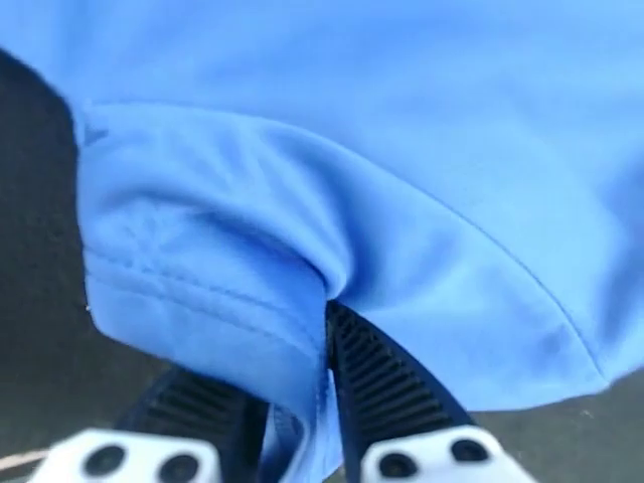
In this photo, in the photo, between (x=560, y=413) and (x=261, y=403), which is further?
(x=560, y=413)

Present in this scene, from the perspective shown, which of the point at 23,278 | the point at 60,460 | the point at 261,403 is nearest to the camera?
the point at 60,460

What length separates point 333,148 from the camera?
112 mm

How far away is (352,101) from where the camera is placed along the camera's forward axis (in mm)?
108

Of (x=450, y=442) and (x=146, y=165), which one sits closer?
(x=450, y=442)

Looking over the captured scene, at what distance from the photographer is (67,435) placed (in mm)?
166

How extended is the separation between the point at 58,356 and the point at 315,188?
10.1cm

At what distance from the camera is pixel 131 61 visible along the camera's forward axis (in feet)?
0.336

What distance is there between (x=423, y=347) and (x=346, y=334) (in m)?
0.035

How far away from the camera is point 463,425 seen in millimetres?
82

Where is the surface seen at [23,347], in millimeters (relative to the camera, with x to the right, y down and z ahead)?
(-92, 36, 144)

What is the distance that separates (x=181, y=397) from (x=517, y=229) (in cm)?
9.2

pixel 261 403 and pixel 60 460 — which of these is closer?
pixel 60 460

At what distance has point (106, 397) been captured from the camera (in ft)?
0.506

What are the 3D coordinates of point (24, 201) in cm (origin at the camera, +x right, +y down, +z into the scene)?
(-7.5, -0.8, 11.8)

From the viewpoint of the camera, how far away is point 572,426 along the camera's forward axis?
0.469ft

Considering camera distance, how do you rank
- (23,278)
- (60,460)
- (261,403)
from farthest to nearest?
(23,278)
(261,403)
(60,460)

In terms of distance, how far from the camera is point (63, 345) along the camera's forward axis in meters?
0.143

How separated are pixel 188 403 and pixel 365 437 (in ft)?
0.110

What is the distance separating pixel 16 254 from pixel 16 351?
39 mm

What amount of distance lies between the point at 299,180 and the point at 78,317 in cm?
8.0

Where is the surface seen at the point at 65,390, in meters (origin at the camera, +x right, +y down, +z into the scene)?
(-0.084, 0.052, 0.154)

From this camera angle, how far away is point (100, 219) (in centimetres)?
11.1
